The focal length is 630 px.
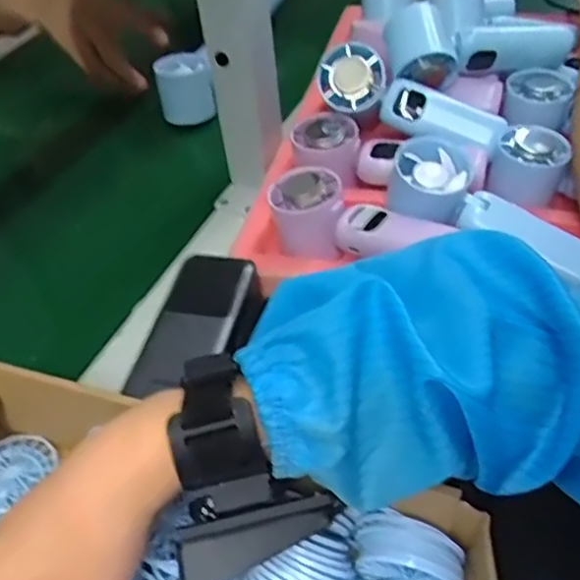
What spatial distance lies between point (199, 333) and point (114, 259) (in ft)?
1.336

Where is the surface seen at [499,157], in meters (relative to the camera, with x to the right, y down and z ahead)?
(0.155, -0.097, 0.460)

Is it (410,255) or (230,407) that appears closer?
(230,407)

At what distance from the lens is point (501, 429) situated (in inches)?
9.87

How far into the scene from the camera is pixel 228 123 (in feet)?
1.675

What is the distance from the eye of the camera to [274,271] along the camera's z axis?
0.455 metres

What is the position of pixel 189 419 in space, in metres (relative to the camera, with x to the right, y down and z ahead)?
(-0.040, 0.052, 0.256)

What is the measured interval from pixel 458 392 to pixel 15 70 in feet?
2.232

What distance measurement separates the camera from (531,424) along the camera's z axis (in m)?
0.269

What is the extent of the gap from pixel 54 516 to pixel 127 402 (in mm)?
86

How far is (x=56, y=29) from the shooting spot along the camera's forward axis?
686mm

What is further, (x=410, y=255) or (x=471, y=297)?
(x=410, y=255)

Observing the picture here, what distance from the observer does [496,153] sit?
0.460 meters

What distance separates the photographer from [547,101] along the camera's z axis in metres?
0.501

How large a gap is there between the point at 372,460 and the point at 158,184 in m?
0.533

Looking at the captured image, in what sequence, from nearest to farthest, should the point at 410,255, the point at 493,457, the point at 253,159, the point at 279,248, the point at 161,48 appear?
1. the point at 493,457
2. the point at 410,255
3. the point at 279,248
4. the point at 253,159
5. the point at 161,48

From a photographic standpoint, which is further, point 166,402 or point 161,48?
point 161,48

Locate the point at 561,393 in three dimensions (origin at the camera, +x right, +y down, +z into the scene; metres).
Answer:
(0.115, 0.044, 0.266)

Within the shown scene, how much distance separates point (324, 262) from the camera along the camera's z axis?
44.6 cm

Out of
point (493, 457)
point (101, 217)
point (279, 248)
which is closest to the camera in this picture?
point (493, 457)

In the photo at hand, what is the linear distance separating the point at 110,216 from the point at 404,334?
578 mm

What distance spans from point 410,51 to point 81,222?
44.8cm

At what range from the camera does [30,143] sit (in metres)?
0.746
